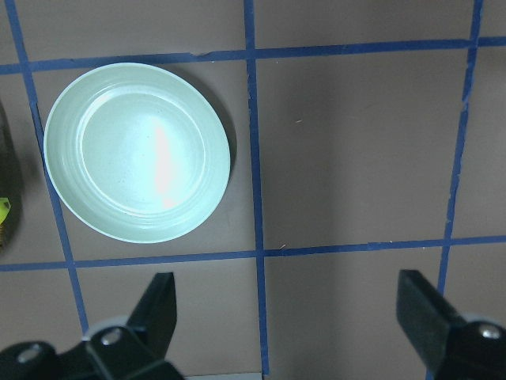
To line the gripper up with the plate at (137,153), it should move 6.1in left and 0.9in up.
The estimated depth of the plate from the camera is 16.5in.
